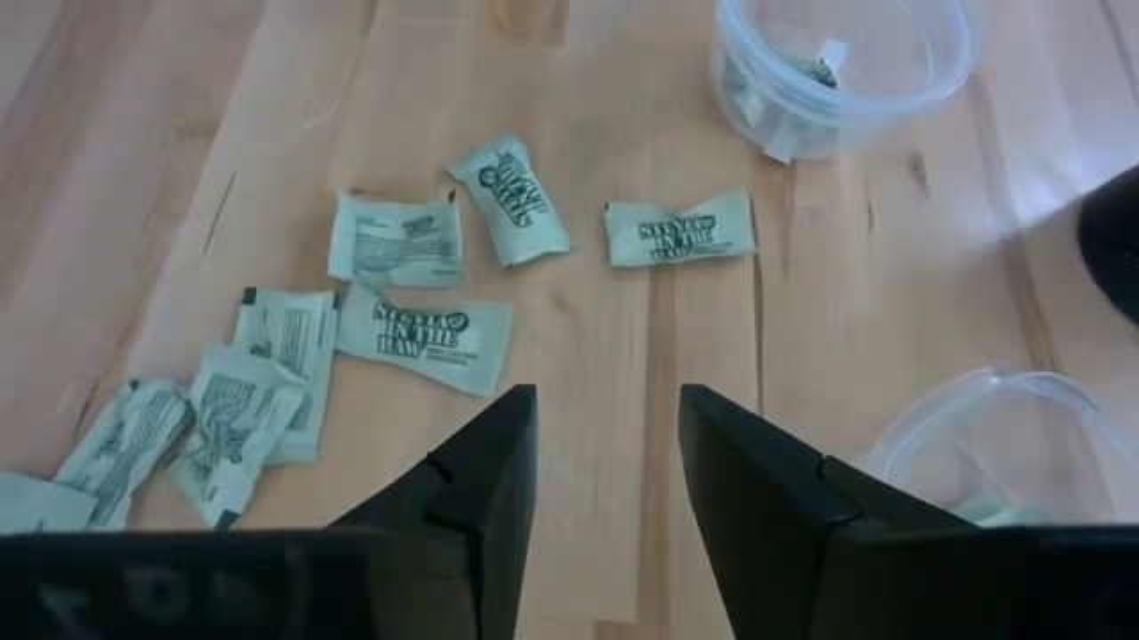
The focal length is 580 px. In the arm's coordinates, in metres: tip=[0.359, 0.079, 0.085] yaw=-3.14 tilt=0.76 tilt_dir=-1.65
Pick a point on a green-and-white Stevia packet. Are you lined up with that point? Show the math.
Green-and-white Stevia packet: pixel (654, 237)
Spot straight below the gripper: (575, 481)
Offset right in the image ≈ 0.031 m
Offset up in the image ≈ 0.094 m
Image right, in the arm's axes = (cos(yaw), sin(yaw)) = (cos(-3.14), sin(-3.14)) = (-1.000, -0.002)
Image up, in the arm's axes = (-sin(yaw), cos(yaw)) = (0.002, -1.000)
Move = offset right × image right + offset up × image up = 0.031 × (-1.000, -0.002) + 0.094 × (0.002, -1.000) = (-0.031, -0.094) m
New position = tip + move = (0.359, 0.079) + (-0.031, -0.094) = (0.328, -0.015) m
Length of the move = √((-0.031)² + (-0.094)²) = 0.099 m
Lined up (within 0.02 m)? 0.099 ≥ 0.02, so no
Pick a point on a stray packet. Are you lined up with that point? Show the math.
Stray packet: pixel (495, 175)
Spot straight below the gripper: (575, 481)
Offset right in the image ≈ -0.033 m
Offset up in the image ≈ 0.116 m
Image right, in the arm's axes = (cos(yaw), sin(yaw)) = (cos(-3.14), sin(-3.14)) = (-1.000, -0.002)
Image up, in the arm's axes = (-sin(yaw), cos(yaw)) = (0.002, -1.000)
Move = offset right × image right + offset up × image up = -0.033 × (-1.000, -0.002) + 0.116 × (0.002, -1.000) = (0.033, -0.116) m
New position = tip + move = (0.359, 0.079) + (0.033, -0.116) = (0.392, -0.037) m
Length of the move = √(0.033² + (-0.116)²) = 0.121 m
Lined up (within 0.02 m)? 0.121 ≥ 0.02, so no
